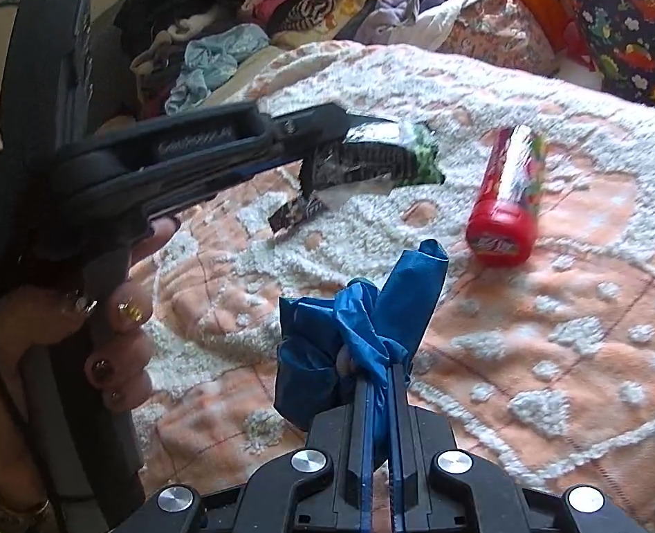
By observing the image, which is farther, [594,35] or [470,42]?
[470,42]

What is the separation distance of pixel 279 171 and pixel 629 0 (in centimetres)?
91.4

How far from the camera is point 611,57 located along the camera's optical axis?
84.0 cm

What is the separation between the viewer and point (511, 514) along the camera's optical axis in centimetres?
5.8

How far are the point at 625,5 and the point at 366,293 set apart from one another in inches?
40.81

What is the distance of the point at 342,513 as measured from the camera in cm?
6.8

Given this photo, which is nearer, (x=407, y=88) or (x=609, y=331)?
(x=609, y=331)

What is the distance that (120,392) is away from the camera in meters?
0.146

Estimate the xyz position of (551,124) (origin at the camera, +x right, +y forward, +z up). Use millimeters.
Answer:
(150, 249, 99)

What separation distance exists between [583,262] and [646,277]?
0.108 feet

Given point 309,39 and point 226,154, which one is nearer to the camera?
point 226,154

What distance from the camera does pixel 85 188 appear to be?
0.107 meters

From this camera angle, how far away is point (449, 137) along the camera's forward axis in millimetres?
296

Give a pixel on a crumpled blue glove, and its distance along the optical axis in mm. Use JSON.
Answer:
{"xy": [362, 331], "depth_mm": 123}

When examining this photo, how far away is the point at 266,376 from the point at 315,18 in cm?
154.5

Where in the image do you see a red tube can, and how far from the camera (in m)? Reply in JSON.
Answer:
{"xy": [507, 206], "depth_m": 0.189}

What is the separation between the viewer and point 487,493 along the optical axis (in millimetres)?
65

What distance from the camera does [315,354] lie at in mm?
135

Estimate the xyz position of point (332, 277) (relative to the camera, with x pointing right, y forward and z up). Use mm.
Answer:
(3, 261, -7)
